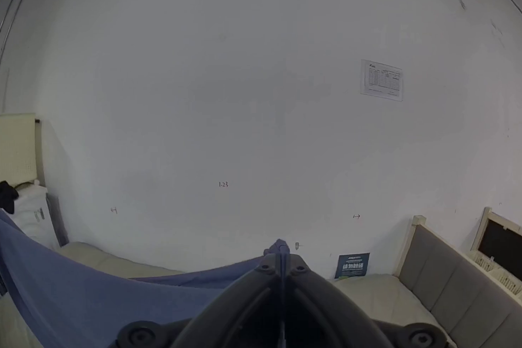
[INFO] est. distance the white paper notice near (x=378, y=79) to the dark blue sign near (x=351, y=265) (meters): 0.914
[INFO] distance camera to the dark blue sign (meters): 0.938
